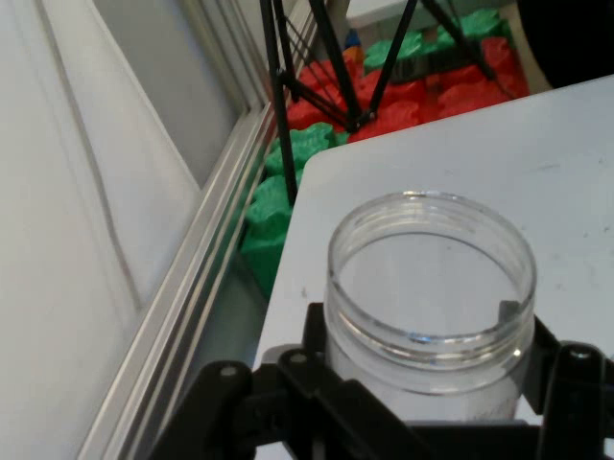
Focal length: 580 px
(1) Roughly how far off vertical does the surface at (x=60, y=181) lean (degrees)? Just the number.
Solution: 0
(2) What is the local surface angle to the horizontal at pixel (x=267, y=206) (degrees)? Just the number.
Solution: 7
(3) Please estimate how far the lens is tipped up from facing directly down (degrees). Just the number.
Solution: 58
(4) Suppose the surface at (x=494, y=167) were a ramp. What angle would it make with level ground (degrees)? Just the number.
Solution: 0
